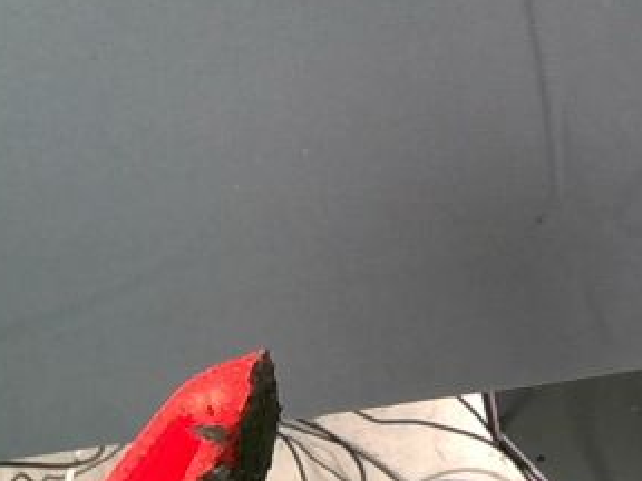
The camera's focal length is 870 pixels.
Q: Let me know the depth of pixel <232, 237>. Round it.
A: 32 centimeters.
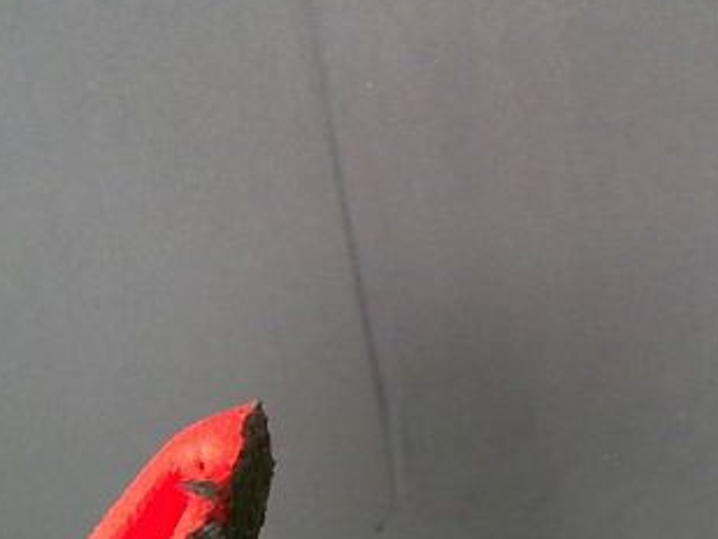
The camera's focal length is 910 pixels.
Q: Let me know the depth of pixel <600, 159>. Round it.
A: 28 centimeters.
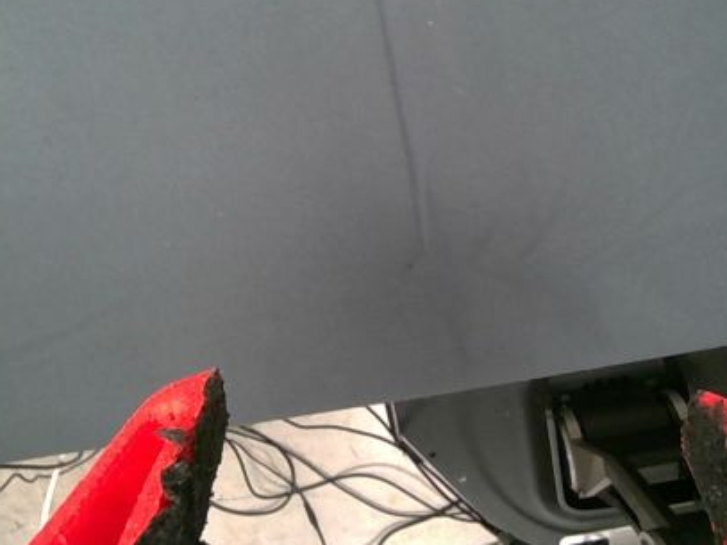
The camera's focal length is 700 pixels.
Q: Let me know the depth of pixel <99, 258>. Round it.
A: 31 centimeters.
